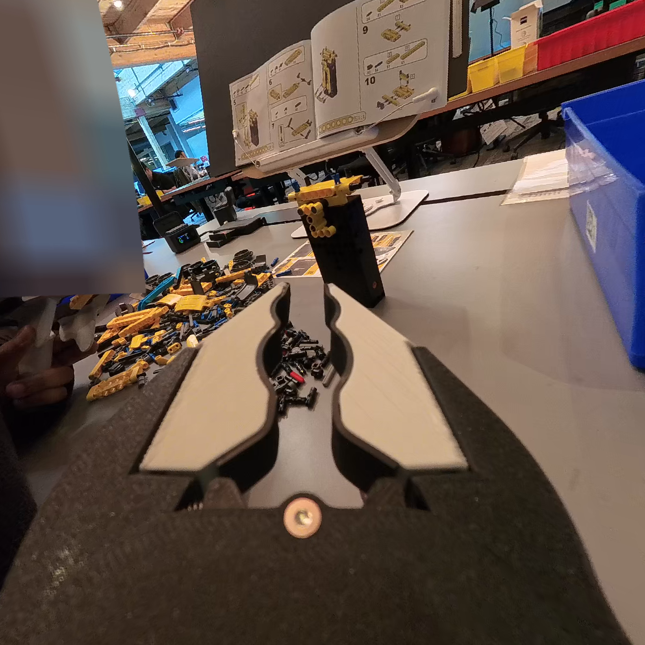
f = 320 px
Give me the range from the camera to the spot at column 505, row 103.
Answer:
about 1.50 metres
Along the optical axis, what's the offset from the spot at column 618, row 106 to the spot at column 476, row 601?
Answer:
about -0.26 metres
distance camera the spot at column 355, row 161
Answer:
about 2.13 metres
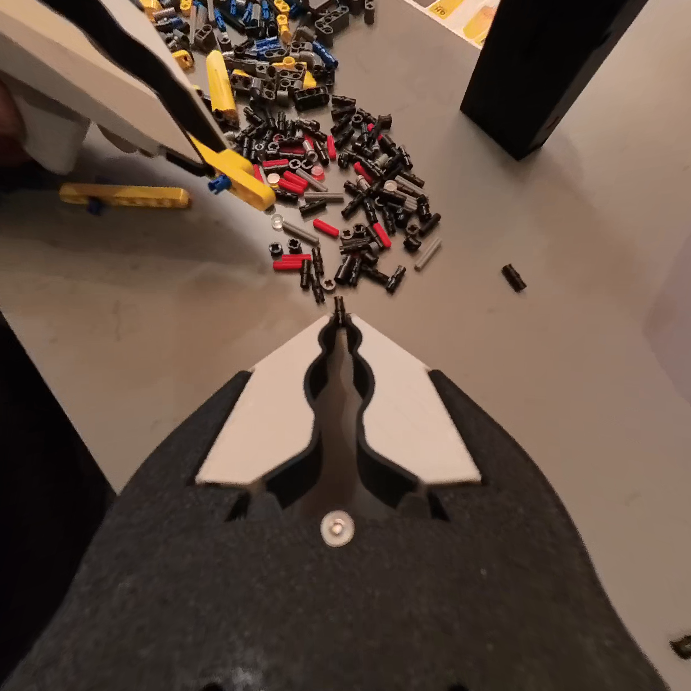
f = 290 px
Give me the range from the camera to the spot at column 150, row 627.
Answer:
about 0.04 metres
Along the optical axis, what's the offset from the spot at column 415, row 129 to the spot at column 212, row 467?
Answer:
about -0.13 metres
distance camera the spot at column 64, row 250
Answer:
about 0.16 metres
